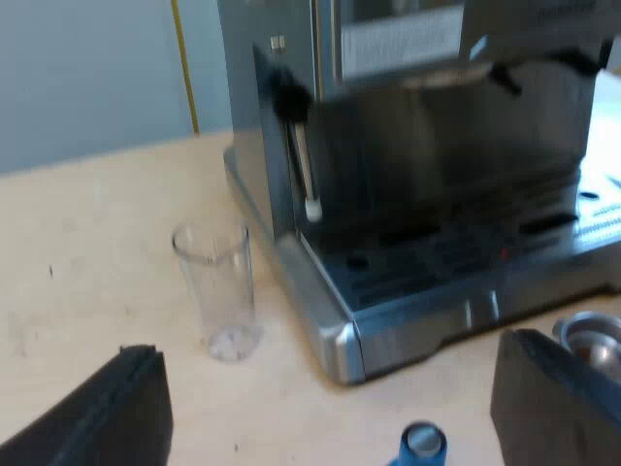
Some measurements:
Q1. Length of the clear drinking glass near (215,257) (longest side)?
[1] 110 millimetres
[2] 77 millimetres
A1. 1

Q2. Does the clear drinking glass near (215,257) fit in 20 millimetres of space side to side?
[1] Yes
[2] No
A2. 2

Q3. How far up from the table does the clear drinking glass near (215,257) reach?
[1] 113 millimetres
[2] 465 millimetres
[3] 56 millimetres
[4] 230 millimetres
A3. 1

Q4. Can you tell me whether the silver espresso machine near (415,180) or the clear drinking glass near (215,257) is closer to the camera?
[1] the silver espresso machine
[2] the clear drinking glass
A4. 2

